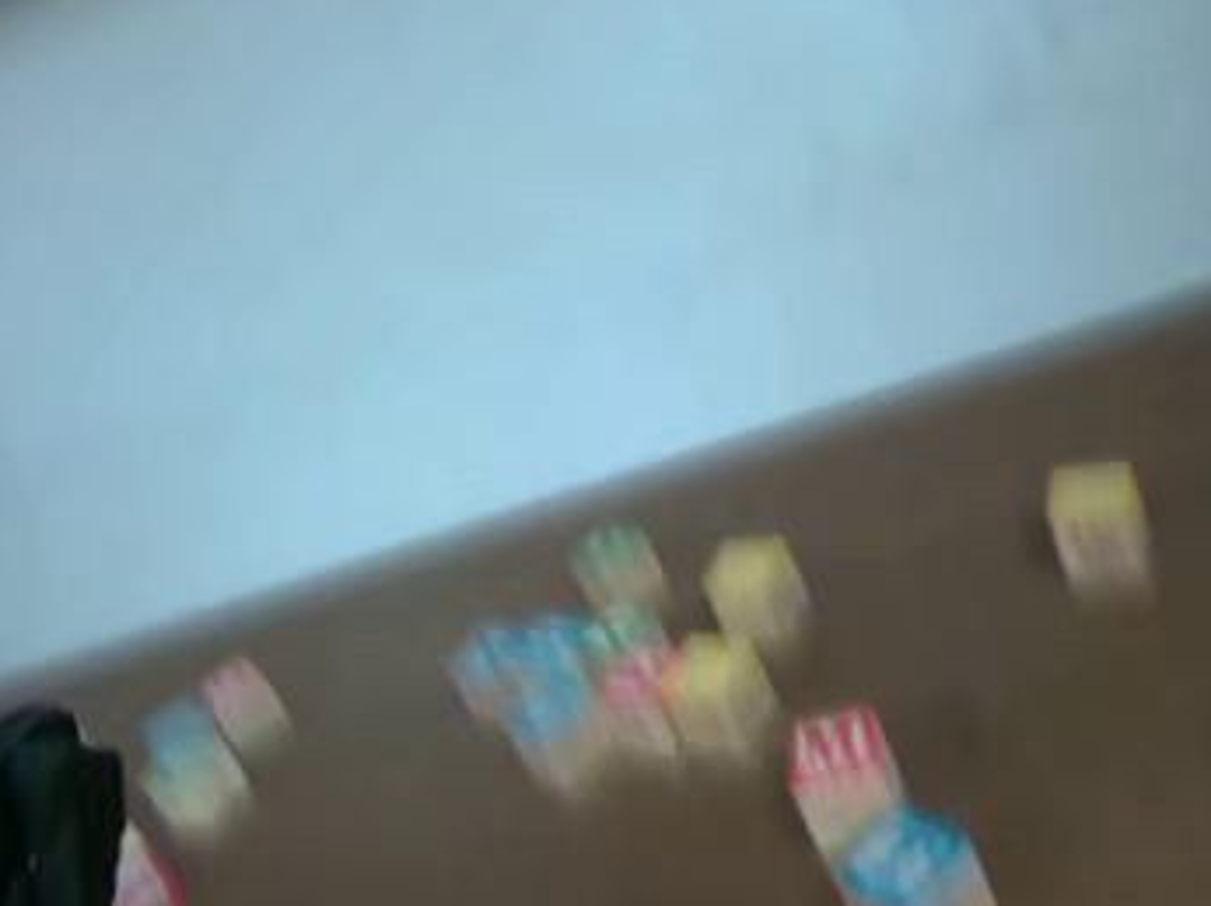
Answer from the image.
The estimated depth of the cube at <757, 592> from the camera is 48cm.
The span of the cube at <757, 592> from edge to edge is 4cm.
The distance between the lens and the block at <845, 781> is 36cm.
